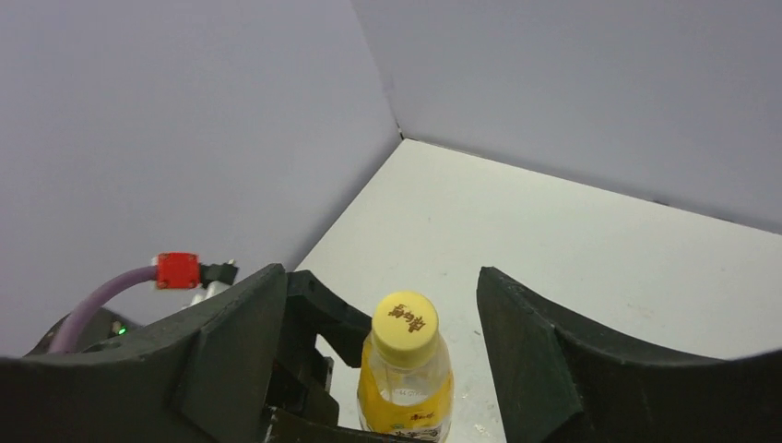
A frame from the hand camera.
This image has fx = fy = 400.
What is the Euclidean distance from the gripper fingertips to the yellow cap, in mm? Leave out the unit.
39
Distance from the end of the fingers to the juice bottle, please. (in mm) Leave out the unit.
81
